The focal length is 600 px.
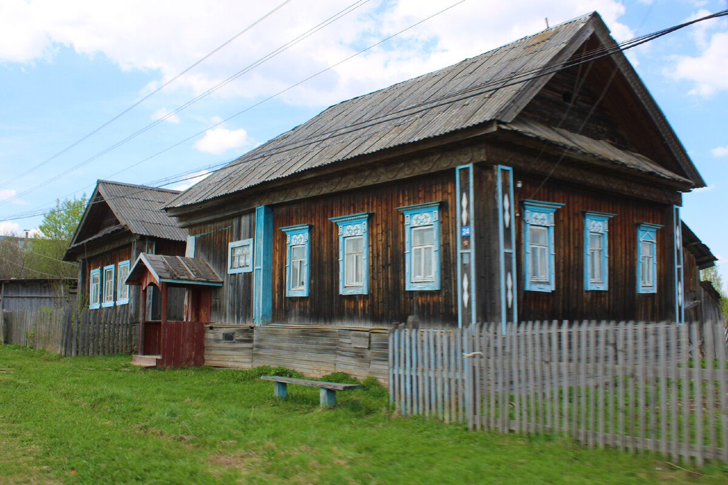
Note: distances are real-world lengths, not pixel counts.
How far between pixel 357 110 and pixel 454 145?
6440 mm

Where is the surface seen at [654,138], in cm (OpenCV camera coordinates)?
(642, -230, 1321)

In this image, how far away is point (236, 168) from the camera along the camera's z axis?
1730 centimetres

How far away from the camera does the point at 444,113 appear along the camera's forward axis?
11.2 m

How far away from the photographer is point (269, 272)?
47.4 feet

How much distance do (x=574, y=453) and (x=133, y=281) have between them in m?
13.1

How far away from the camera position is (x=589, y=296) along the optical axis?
37.9 feet

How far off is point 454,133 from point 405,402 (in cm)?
440

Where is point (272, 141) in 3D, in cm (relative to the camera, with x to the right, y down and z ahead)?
(-287, -315, 1867)

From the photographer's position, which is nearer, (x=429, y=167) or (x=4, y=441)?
(x=4, y=441)

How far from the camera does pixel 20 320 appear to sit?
2133 centimetres

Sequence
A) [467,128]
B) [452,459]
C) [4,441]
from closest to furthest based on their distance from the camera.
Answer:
1. [452,459]
2. [4,441]
3. [467,128]

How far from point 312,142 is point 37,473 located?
34.2 feet

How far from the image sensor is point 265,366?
520 inches

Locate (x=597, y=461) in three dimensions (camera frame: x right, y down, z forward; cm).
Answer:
(210, 198, 540)

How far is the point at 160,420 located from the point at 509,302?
18.1ft

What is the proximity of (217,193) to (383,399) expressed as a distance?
8289mm

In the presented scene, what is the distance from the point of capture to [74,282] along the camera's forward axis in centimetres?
3550

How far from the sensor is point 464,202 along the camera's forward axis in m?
9.91

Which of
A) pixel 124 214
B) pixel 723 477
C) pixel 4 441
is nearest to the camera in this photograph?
pixel 723 477

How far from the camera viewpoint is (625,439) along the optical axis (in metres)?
5.57
